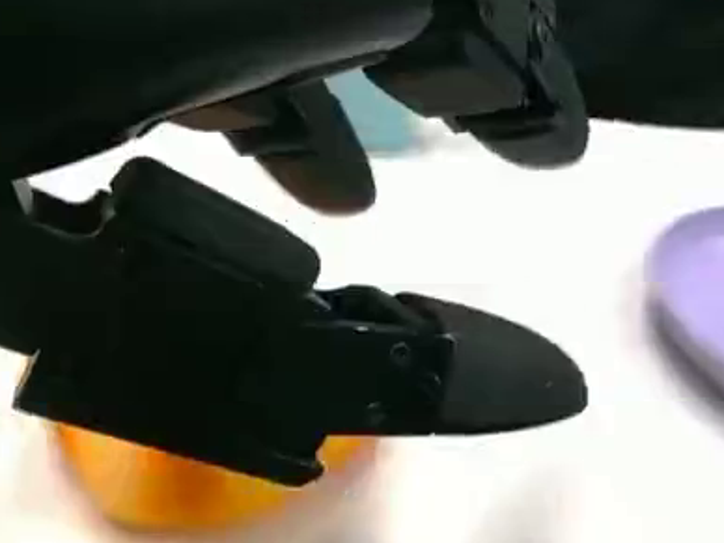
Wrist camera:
| the spot at pixel (627, 443) depth from viewpoint | 27 cm |
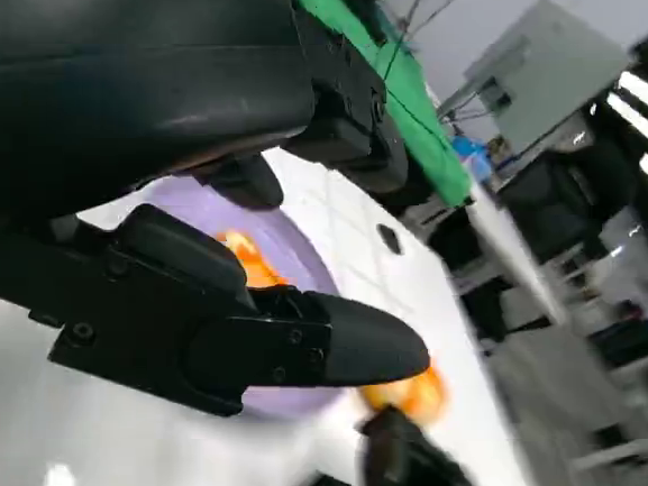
| the spot at pixel (443, 89) depth from viewpoint | 221 cm |
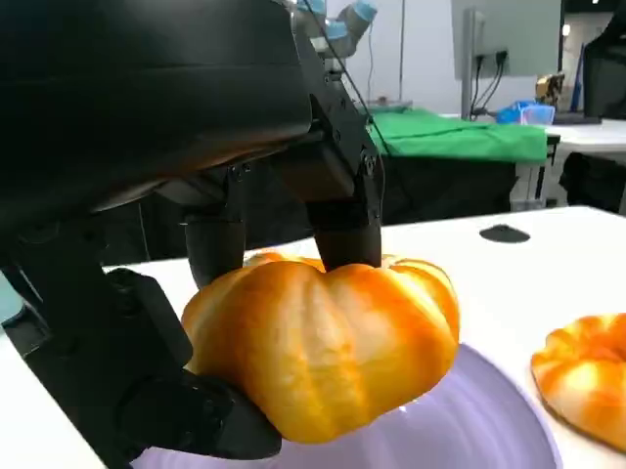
| the spot at pixel (336, 58) depth from viewpoint | 110 cm |
